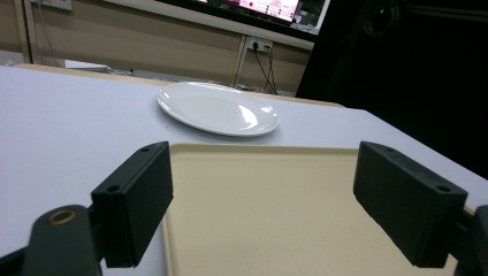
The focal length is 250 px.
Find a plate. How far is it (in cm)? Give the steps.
Location: (218, 108)
Edge pixels: (158, 94), (277, 124)
Span in the image = √((277 - 158)² + (124 - 94)²) = 123 px
True span ≈ 19.8 cm
Depth = focal length × true span / span in the image = 250 × 19.8 / 123 = 40.2 cm
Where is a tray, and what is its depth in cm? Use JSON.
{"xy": [266, 216], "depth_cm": 24.0}
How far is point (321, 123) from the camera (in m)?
0.52
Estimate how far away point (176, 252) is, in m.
0.18
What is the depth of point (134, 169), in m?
0.07
